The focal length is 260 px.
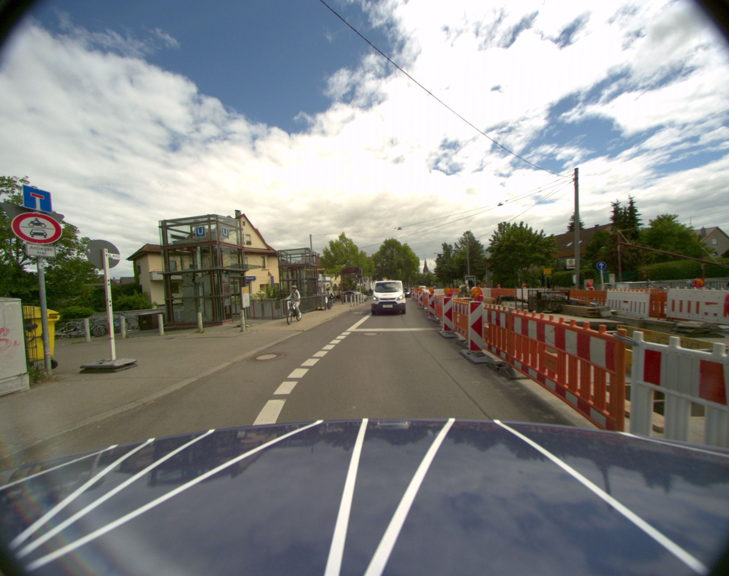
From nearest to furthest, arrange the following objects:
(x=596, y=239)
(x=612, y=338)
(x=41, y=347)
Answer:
(x=41, y=347) < (x=612, y=338) < (x=596, y=239)

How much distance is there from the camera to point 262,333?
9853mm

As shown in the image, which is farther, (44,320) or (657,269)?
(657,269)

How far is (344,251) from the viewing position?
1884 inches

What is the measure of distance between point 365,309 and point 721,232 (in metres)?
79.7

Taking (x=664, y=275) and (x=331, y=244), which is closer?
(x=664, y=275)

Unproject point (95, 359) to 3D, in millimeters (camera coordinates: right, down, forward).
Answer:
(-7692, 1935, 7284)

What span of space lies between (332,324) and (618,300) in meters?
11.6

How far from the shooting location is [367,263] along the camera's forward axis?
43105 millimetres

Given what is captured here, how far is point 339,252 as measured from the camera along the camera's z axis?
43.3 metres

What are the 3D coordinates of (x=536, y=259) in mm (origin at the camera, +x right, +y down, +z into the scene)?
(23744, -4313, 35657)

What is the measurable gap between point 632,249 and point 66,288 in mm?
40902

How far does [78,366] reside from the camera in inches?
258

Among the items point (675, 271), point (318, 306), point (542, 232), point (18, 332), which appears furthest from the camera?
point (542, 232)

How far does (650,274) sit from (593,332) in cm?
2127

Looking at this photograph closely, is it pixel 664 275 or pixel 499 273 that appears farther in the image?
pixel 499 273

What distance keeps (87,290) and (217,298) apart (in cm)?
1272

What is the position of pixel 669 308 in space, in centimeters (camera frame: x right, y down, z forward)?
(971, 58, 817)

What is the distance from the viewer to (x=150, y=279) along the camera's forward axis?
28162mm

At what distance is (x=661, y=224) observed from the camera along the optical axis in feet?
135

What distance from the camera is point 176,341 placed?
9214 millimetres

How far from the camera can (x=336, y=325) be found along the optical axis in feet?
38.9

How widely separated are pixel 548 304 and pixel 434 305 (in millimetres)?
4572
